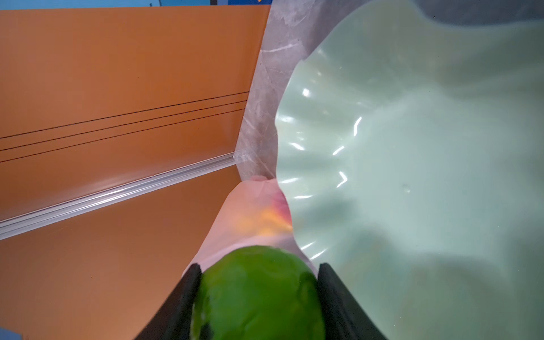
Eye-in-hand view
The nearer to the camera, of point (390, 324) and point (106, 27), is point (390, 324).
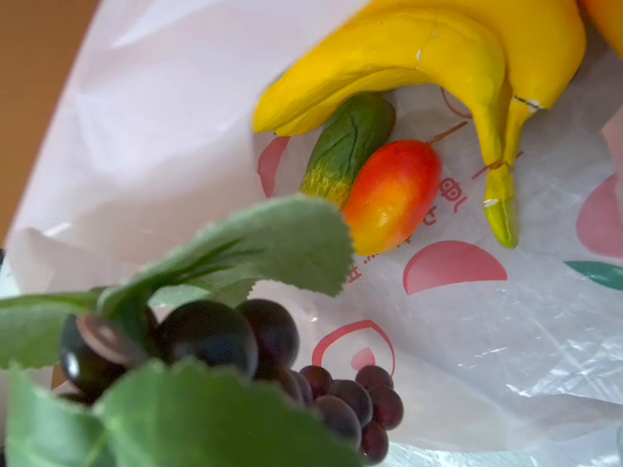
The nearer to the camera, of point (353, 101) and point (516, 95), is point (516, 95).
